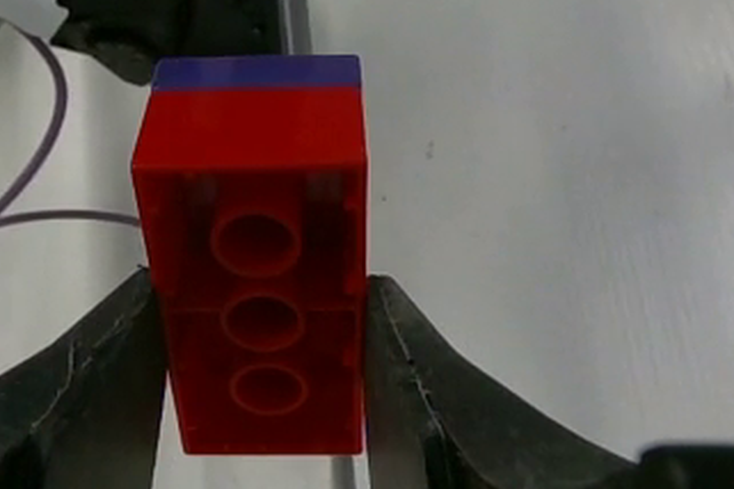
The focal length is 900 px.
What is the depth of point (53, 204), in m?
0.859
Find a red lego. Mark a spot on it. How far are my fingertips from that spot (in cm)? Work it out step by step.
Where the fingertips would meet: pixel (264, 289), depth ≈ 14.9 cm
Red lego: pixel (250, 147), depth ≈ 11.9 cm
Forward = object depth - fingertip depth = 11.9 - 14.9 = -3.0 cm
Right of the fingertips ≈ -0.1 cm
Down from the fingertips ≈ -2.3 cm
Distance = √(forward² + right² + down²) = √((-3.0)² + (-0.1)² + (-2.3)²) = 3.8 cm
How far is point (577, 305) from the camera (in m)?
0.390
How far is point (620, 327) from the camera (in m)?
0.371
